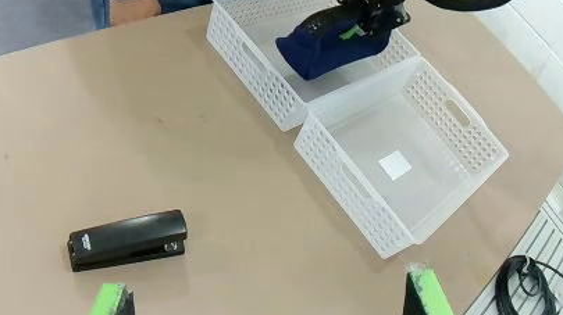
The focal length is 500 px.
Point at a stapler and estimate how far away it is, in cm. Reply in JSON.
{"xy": [127, 237], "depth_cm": 46.5}
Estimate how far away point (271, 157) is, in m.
0.641
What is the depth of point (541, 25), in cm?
176.4
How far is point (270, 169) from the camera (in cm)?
62.8
